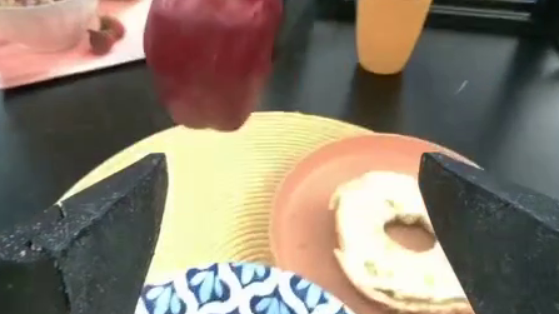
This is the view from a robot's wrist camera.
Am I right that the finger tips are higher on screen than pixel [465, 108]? no
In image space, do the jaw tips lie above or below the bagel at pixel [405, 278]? above
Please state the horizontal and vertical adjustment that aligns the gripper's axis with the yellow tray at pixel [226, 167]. left by 3.8 cm; down by 12.3 cm
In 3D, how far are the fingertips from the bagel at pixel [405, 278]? approx 19.2 cm
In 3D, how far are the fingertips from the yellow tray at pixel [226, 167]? approx 25.8 cm
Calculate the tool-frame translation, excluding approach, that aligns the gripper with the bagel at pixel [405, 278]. right by 8.3 cm; down by 13.7 cm
